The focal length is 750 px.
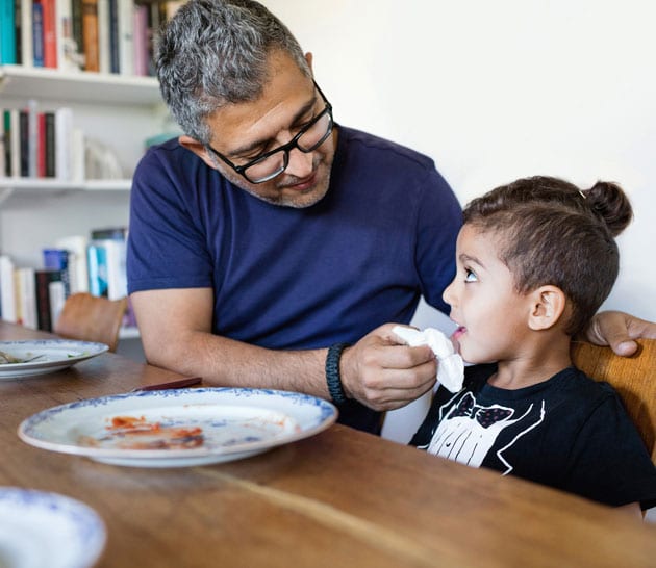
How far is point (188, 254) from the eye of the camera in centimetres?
158

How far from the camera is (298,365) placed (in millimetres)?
1286

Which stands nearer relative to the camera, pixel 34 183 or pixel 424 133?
pixel 424 133

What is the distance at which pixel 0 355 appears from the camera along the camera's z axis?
1351 millimetres

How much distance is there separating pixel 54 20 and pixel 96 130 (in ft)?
1.76

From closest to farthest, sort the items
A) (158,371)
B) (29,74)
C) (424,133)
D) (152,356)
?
(158,371), (152,356), (424,133), (29,74)

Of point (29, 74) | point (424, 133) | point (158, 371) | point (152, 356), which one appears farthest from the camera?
point (29, 74)

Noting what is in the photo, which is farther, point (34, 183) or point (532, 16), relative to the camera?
point (34, 183)

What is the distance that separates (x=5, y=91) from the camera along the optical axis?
2980 mm

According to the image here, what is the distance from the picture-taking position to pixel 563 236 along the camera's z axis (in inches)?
45.6

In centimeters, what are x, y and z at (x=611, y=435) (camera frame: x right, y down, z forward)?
(38, 20, 101)

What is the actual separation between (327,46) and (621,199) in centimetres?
143

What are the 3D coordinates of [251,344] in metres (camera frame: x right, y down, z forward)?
(-0.16, 0.12, 1.53)

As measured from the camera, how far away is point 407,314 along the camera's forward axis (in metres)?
1.71

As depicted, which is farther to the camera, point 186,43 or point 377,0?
point 377,0

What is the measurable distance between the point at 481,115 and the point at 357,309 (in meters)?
0.57

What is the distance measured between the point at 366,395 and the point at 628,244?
630 mm

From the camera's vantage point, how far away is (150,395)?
36.7 inches

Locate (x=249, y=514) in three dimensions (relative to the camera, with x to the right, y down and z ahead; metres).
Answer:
(-0.06, 0.19, 0.61)

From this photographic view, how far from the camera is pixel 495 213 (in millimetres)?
1227

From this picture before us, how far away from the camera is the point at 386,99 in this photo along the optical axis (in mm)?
2139

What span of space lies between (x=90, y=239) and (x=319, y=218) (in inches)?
75.9

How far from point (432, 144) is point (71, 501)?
61.4 inches
